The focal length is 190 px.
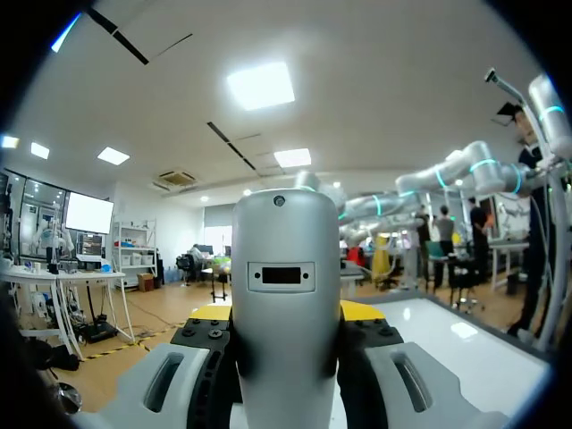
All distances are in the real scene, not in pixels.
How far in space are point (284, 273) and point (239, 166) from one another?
385.3 cm

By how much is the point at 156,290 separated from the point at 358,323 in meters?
4.649

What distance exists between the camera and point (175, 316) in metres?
2.109

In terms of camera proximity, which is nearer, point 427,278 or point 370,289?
point 427,278

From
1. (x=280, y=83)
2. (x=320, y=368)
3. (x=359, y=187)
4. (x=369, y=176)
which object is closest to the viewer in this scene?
(x=320, y=368)

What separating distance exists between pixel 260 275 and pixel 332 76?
2.156m

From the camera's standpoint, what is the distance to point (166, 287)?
371.7 centimetres

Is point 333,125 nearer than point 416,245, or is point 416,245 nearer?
point 416,245

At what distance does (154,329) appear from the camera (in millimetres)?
1561

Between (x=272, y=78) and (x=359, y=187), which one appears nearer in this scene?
(x=272, y=78)

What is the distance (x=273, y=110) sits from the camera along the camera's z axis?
2066 mm

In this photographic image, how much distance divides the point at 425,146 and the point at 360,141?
4.464 ft

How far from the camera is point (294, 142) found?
9.408ft

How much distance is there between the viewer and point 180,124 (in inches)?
78.86

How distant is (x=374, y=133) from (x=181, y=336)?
3173 mm

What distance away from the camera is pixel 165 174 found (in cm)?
338.2

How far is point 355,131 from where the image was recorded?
2.543 metres

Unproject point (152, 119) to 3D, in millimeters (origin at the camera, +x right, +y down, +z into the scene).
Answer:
(-1811, -1338, 1712)

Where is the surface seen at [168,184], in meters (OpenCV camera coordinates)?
(-3.008, -0.907, 3.905)

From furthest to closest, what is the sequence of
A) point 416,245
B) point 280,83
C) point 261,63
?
point 416,245
point 280,83
point 261,63

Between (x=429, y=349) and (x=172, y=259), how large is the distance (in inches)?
222.61

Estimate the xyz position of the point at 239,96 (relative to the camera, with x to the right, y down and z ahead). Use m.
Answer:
(-0.548, -1.331, 1.638)

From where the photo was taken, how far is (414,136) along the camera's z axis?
2.425 metres
